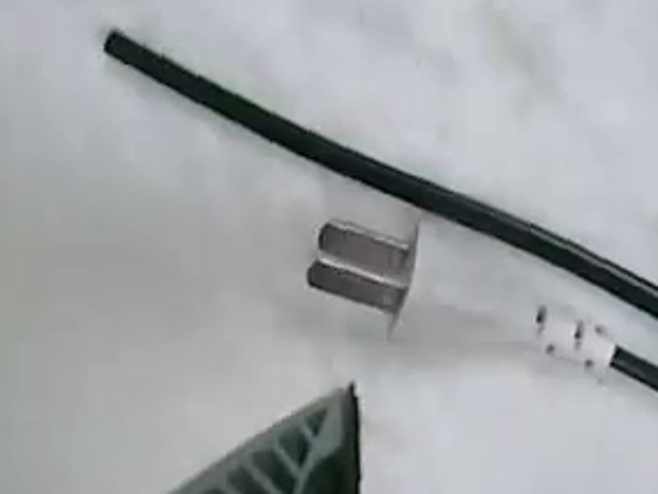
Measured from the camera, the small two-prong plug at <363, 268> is 172 mm away.
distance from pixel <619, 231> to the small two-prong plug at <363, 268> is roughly 44 mm
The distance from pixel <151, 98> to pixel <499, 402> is 83 mm.
